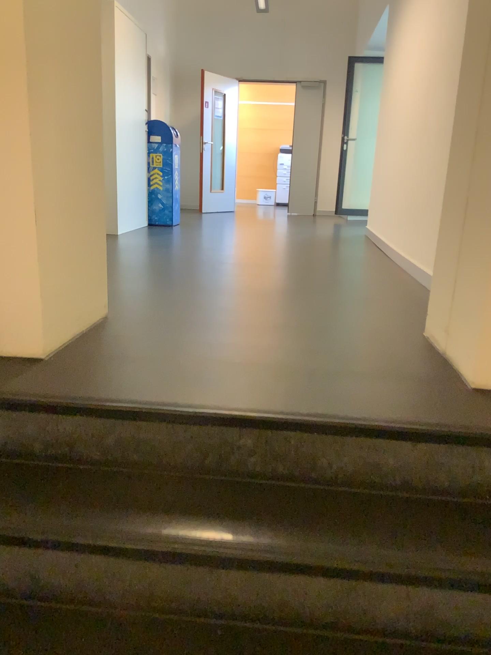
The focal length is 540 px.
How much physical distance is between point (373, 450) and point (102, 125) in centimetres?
153

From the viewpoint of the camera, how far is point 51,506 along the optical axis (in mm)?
1178

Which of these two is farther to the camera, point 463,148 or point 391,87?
point 391,87

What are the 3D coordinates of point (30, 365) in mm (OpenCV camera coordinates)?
(-604, 129, 1537)

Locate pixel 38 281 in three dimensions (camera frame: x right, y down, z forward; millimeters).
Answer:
(-597, -113, 1576)

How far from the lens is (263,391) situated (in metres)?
1.43

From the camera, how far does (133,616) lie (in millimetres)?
1105

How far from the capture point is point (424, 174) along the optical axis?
3.42m

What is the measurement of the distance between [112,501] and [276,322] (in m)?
1.07

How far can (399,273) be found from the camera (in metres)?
3.38

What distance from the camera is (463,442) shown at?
1.27 meters

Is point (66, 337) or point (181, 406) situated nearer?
point (181, 406)

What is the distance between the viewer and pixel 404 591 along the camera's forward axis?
3.42ft

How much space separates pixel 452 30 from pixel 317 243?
191cm

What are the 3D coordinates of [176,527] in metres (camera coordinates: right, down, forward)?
(-0.14, 0.43, 1.12)

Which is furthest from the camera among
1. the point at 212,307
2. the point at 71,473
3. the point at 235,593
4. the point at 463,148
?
the point at 212,307

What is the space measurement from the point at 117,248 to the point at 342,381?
2.73 metres

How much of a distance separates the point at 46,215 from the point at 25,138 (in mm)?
216

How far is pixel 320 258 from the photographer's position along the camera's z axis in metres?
3.81

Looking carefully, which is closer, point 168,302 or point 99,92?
point 99,92

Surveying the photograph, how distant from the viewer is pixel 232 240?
4613 millimetres

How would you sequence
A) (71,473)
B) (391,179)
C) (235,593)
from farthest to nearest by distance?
1. (391,179)
2. (71,473)
3. (235,593)

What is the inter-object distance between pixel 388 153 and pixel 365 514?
3241 mm
